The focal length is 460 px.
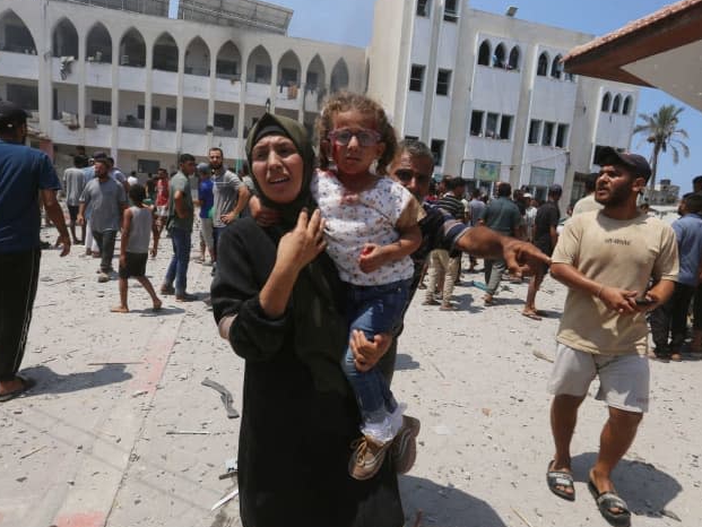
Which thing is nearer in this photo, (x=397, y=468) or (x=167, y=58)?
(x=397, y=468)

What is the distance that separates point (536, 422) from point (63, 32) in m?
36.3

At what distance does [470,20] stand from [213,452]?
3032 centimetres

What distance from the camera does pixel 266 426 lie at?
5.03ft

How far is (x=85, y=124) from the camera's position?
28193 millimetres

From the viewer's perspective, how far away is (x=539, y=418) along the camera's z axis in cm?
385

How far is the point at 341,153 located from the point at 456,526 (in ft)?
6.93

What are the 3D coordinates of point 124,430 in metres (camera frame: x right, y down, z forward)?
(-1.56, 1.15, 3.17)

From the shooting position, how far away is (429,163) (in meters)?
2.26

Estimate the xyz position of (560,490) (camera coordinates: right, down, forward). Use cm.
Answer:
(128, 139, 283)

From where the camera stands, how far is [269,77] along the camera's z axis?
32.3 m

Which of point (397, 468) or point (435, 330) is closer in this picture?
point (397, 468)

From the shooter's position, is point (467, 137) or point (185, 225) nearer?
point (185, 225)

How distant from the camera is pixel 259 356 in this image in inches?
54.6

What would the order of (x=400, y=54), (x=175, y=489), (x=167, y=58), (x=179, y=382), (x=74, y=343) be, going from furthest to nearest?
(x=167, y=58) → (x=400, y=54) → (x=74, y=343) → (x=179, y=382) → (x=175, y=489)

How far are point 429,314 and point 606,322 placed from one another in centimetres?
450

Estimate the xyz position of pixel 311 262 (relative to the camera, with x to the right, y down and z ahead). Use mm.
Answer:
(-125, -2, 1457)

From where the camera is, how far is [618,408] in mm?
2651

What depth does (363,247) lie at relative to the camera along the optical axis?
152 centimetres

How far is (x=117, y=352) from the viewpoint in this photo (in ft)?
15.2

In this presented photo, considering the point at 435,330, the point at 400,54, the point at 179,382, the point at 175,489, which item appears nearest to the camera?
the point at 175,489

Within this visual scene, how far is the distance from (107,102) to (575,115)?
30806 millimetres

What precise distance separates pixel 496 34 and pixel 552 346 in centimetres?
2759
